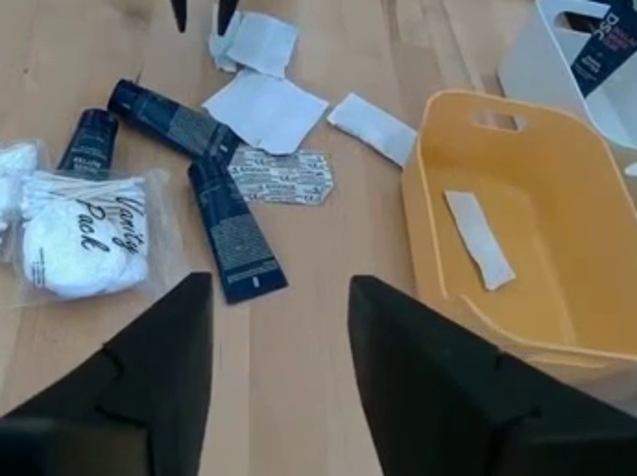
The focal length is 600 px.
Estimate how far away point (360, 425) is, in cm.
36.0
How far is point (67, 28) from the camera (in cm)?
51.7
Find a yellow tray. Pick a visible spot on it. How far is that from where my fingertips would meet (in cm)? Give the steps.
Where the fingertips would meet: pixel (290, 300), depth ≈ 10.9 cm
Yellow tray: pixel (586, 316), depth ≈ 42.2 cm
Ahead = object depth - fingertip depth = 42.2 - 10.9 = 31.3 cm
Right of the fingertips ≈ 24.0 cm
Down from the fingertips ≈ 6.5 cm
Distance = √(ahead² + right² + down²) = √(31.3² + 24.0² + 6.5²) = 40.0 cm
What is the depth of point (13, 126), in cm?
44.1
